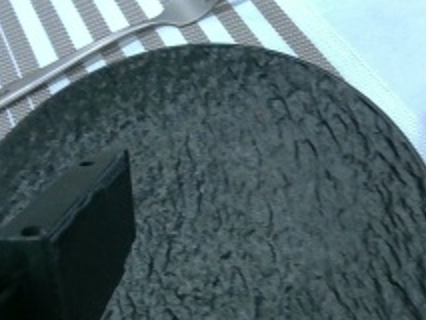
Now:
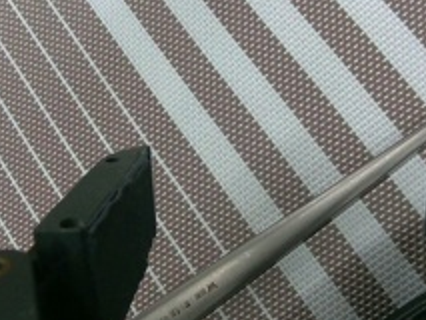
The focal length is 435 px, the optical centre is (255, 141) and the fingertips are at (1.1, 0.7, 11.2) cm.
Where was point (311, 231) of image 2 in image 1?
[68, 68]
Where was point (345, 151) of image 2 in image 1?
[99, 31]
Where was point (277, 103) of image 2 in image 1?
[71, 7]
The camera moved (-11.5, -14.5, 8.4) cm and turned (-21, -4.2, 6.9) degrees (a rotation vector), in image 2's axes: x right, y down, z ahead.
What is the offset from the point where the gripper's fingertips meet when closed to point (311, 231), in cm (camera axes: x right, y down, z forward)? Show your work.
Same point in image 1: (68, 68)
Lens distortion: small
Without the rotation = (68, 68) rotated by (21, 4.2, -6.9) degrees = (65, -84)
Parallax in y = -84 - 231 = -315 px
Pixels from centre = -84 - 141 = -225 px
Depth = (focal length × move down - pixels from centre × move ahead) / parallax = (435 × (-14.5) - (-225) × 8.4) / (-315) = (-6307.5 - (-1890)) / (-315) = -4417.5 / (-315) = 14.0 cm
Right of the camera = (x - centre x) × depth / focal length = (311 - 255) × 14.0 / 435 = 1.8 cm
Down from the camera = (y - centre y) × depth / focal length = (231 - 141) × 14.0 / 435 = 2.9 cm
From the fingertips = (right, down, depth) - fingertips = (1.8, 2.9, 14.0) - (1.1, 0.7, 11.2) = (0.7, 2.2, 2.8) cm
Is that point where the fingertips would close? no
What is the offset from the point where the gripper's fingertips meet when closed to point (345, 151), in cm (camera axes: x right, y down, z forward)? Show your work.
Same point in image 1: (99, 31)
Lens distortion: small
Without the rotation = (99, 31) rotated by (21, 4.2, -6.9) degrees = (87, -137)
Parallax in y = -137 - 151 = -288 px
Pixels from centre = -137 - 141 = -278 px
Depth = (focal length × move down - pixels from centre × move ahead) / parallax = (435 × (-14.5) - (-278) × 8.4) / (-288) = (-6307.5 - (-2335.2)) / (-288) = -3972.3 / (-288) = 13.8 cm
Right of the camera = (x - centre x) × depth / focal length = (345 - 255) × 13.8 / 435 = 2.9 cm
Down from the camera = (y - centre y) × depth / focal length = (151 - 141) × 13.8 / 435 = 0.3 cm
From the fingertips = (right, down, depth) - fingertips = (2.9, 0.3, 13.8) - (1.1, 0.7, 11.2) = (1.8, -0.4, 2.6) cm
Is that point where the fingertips would close? no
